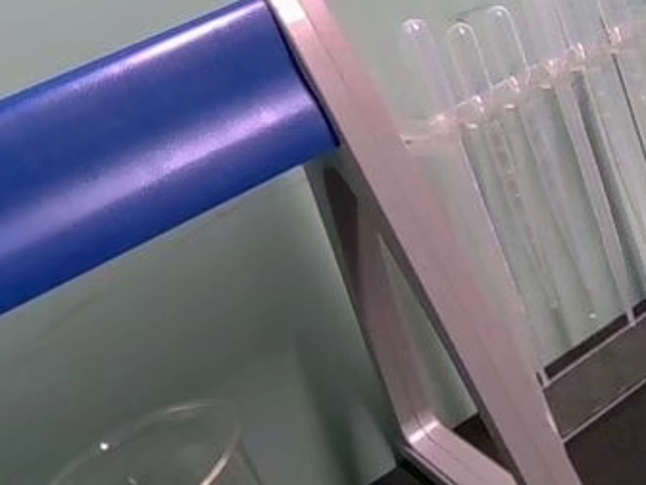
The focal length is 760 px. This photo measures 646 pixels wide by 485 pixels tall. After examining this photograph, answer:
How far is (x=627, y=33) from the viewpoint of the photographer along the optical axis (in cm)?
54.1

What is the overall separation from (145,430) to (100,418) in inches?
3.23

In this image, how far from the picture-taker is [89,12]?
433 millimetres

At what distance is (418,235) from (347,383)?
22.7 centimetres

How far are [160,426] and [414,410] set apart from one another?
0.521 ft

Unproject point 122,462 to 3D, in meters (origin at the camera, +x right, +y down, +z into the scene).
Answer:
(-0.098, 0.108, 0.384)

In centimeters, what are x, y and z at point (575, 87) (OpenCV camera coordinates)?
(18.0, -11.0, 52.6)

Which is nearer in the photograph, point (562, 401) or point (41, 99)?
point (41, 99)

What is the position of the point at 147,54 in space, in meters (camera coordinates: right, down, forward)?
(-0.066, -0.070, 0.282)

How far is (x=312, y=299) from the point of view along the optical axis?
1.629ft

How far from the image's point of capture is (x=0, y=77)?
1.387 ft

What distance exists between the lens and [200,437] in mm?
370

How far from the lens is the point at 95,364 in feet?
1.497

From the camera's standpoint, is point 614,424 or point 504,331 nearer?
point 504,331

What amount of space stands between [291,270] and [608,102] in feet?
0.857

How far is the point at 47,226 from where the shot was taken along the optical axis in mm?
269

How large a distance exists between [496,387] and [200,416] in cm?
14.6

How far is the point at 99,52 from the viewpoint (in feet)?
1.428

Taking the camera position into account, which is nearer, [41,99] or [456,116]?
[41,99]

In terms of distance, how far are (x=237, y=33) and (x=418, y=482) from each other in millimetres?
310

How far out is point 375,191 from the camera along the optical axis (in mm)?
300
